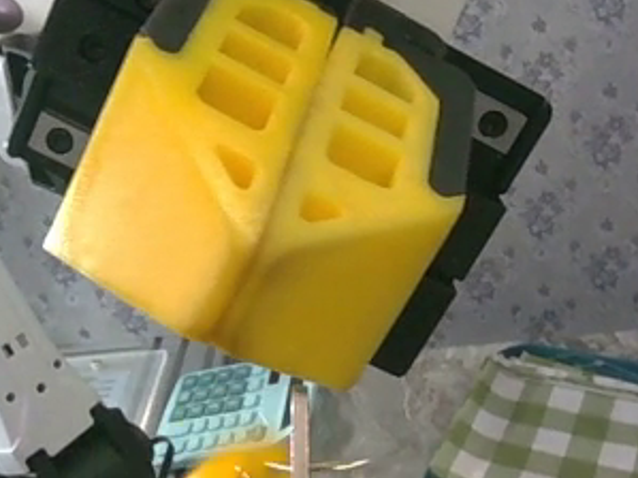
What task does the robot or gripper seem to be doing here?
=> The exact task isn't clear, but the gripper is near a cluttered surface with various household items on it.
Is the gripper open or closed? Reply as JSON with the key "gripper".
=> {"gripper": "closed"}
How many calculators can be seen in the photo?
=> One calculator
Tell me the depth offset from the point at (282, 299) to the point at (75, 427). [millimetres]
=> 399 mm.
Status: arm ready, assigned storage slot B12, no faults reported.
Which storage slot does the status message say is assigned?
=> Slot B12
Using depth, how far is the key at pixel (297, 436) from the point at (630, 199)? [millimetres]
=> It's about 736 mm.
